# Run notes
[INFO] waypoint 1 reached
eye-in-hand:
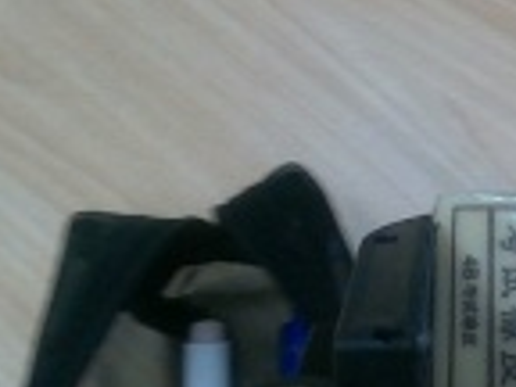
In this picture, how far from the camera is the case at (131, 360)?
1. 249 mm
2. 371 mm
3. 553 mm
1.
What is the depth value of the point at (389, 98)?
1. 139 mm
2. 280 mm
2.
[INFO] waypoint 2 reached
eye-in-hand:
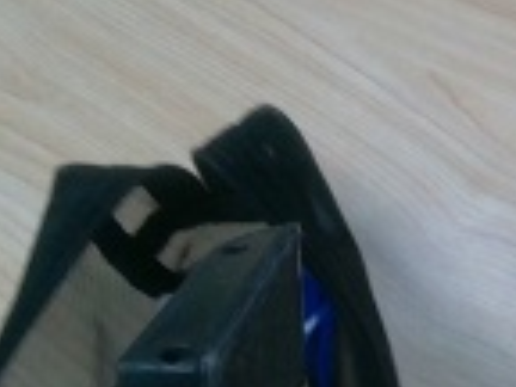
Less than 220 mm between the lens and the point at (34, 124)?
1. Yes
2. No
2.
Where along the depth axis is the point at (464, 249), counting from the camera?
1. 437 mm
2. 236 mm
2.
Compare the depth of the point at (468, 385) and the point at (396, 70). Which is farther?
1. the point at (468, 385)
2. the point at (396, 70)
2.
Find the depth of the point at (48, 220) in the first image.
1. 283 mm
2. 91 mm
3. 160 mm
1.
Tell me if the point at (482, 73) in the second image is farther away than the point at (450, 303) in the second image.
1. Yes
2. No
1.
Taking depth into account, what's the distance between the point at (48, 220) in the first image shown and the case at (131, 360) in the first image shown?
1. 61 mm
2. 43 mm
1.
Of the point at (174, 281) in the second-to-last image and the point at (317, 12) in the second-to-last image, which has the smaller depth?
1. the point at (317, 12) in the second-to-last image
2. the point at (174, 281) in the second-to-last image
2.
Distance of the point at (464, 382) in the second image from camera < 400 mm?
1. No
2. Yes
2.
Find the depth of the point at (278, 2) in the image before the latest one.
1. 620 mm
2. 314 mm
2.
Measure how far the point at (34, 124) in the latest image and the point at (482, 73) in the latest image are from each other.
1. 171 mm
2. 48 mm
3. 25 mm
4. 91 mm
1.
